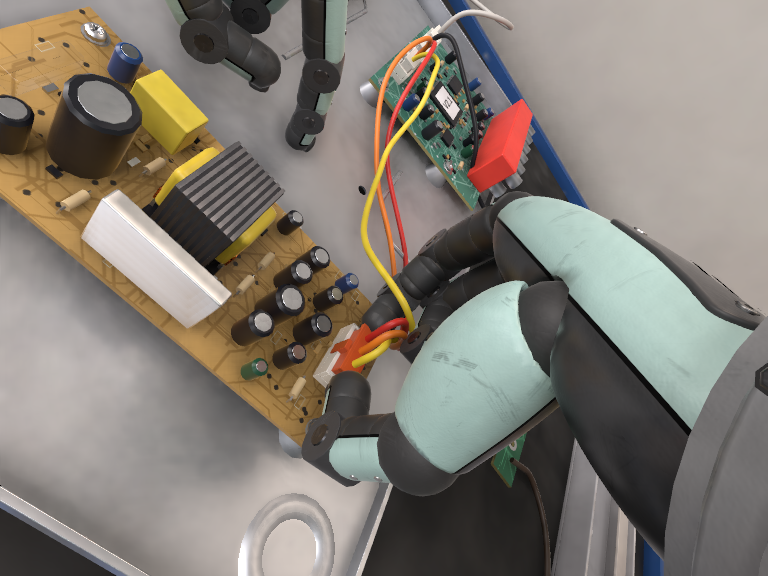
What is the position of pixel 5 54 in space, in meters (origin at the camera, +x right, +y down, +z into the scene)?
(-0.094, -0.058, 0.111)

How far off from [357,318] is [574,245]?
0.095 metres

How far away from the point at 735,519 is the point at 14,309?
13.3 cm

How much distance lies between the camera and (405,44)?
0.289m

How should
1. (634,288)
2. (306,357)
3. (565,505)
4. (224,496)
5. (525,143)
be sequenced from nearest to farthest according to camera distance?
(634,288) < (224,496) < (306,357) < (565,505) < (525,143)

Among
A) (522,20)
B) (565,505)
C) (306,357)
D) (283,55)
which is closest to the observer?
(306,357)

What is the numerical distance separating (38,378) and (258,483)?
0.202 ft

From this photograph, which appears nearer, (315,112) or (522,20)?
(315,112)

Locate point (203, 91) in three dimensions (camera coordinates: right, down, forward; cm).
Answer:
(-6.6, -7.2, 16.3)

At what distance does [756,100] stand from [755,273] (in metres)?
0.160

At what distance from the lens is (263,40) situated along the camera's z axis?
19.5 cm

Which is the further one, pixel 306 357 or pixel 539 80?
pixel 539 80

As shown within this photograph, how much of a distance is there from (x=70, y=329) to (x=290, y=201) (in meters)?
0.088

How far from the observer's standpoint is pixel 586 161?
0.438 meters

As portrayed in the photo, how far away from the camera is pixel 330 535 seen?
5.39 inches

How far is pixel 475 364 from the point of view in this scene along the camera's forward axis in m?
0.078

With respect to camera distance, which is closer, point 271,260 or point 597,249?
point 597,249

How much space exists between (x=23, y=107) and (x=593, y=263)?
0.121 metres

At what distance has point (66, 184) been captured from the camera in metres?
0.111

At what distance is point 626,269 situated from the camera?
70mm

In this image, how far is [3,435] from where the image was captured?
3.73 inches

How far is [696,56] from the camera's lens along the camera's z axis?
361mm

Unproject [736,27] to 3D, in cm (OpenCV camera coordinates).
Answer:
(27.0, -19.9, 34.2)
